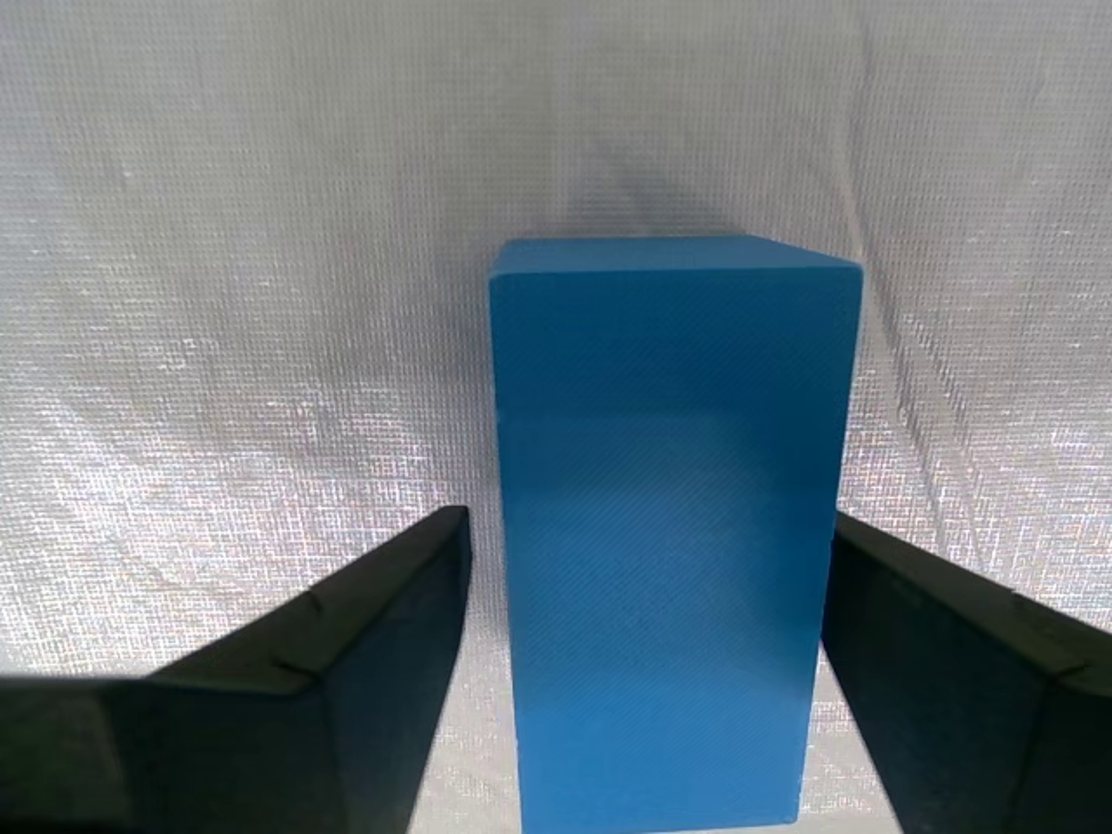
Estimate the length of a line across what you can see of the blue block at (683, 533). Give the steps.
Actual size ≈ 4.0 cm
Endpoints: (504, 537), (833, 531)
Size in the image = √((833 − 504)² + (537 − 531)²) = 329 px
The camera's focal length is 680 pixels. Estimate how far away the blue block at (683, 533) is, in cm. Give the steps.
Depth = focal length × actual size / size in the image = 680 × 4.0 / 329 = 8.3 cm
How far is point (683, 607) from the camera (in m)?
0.085
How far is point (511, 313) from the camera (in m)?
0.071
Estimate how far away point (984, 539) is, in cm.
13.0
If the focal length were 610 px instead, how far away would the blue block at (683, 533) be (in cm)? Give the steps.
Depth = focal length × actual size / size in the image = 610 × 4.0 / 329 = 7.4 cm
